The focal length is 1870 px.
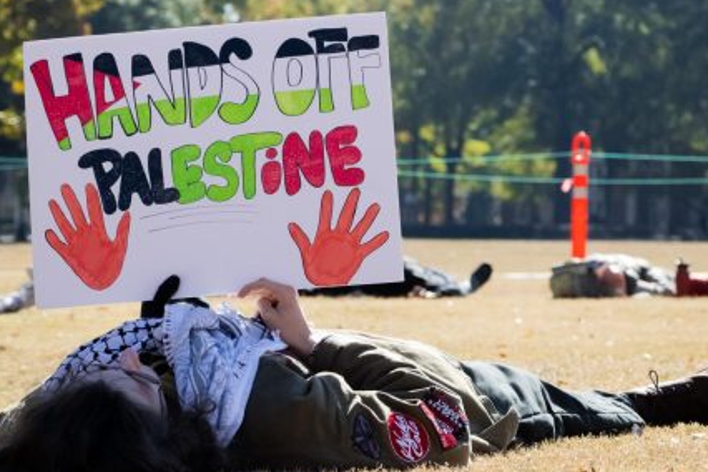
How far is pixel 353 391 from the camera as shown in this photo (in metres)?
6.43

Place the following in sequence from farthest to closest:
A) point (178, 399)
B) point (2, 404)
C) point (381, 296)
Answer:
1. point (381, 296)
2. point (2, 404)
3. point (178, 399)

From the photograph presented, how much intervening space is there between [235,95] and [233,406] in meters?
1.48

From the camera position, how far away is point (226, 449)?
643 cm

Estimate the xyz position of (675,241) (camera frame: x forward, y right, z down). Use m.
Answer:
(56.94, 9.77, 0.18)

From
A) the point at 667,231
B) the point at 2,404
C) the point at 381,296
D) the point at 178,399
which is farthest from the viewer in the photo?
the point at 667,231

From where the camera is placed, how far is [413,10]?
75.5m

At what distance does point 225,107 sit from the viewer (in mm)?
7281

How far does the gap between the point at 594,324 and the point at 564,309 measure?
213cm

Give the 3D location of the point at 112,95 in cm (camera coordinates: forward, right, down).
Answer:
(717, -93, -54)

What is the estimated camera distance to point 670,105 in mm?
70264

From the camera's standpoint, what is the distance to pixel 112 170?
7127mm

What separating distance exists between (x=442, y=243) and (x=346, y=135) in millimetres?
45183

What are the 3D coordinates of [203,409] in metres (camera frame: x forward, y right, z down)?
(6.24, -0.50, 0.58)

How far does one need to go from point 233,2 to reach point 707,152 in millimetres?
19909

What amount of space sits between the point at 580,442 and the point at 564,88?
216 feet

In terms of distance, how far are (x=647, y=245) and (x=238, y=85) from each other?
1705 inches

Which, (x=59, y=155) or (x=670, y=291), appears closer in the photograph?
(x=59, y=155)

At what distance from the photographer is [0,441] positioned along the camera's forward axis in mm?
6170

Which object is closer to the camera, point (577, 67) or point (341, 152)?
point (341, 152)

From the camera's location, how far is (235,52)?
7.27 meters

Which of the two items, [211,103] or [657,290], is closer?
[211,103]

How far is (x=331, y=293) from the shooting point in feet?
63.5
